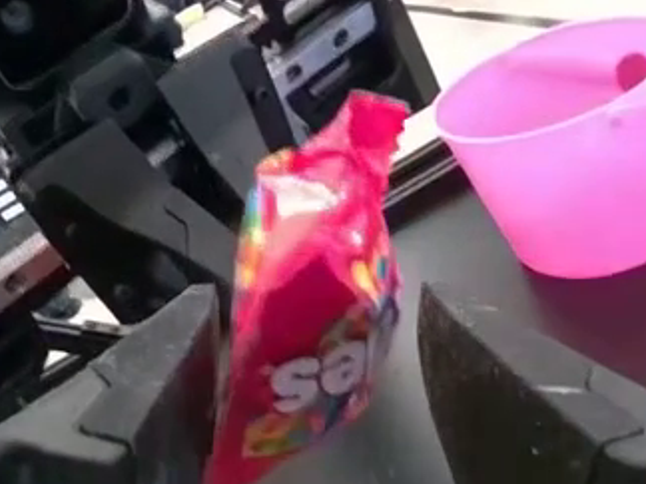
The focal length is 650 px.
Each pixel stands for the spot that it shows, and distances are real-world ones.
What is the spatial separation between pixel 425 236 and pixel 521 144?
7.57 inches

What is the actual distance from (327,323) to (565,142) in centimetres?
28.8

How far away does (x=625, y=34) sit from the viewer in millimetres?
426

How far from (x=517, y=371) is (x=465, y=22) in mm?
3922

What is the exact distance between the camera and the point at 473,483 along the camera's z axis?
9.1cm

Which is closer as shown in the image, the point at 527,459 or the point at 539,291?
the point at 527,459

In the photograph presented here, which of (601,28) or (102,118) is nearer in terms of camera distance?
(102,118)

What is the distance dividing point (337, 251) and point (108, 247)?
8.1 cm

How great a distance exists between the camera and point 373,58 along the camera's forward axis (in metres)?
0.211

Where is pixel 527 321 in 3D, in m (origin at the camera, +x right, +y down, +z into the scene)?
(0.125, 0.048, 0.416)

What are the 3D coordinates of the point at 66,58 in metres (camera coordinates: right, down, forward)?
(-0.070, -0.050, 0.169)

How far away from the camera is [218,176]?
164 mm

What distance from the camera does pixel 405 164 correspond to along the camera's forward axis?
628 millimetres

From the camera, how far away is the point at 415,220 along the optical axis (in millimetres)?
573

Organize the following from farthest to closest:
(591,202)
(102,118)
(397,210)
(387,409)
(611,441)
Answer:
1. (397,210)
2. (387,409)
3. (591,202)
4. (102,118)
5. (611,441)

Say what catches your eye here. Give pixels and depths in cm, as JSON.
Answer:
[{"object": "packet", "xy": [310, 307], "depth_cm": 10.0}]

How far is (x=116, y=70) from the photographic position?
0.166m

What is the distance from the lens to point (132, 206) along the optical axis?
0.151 metres
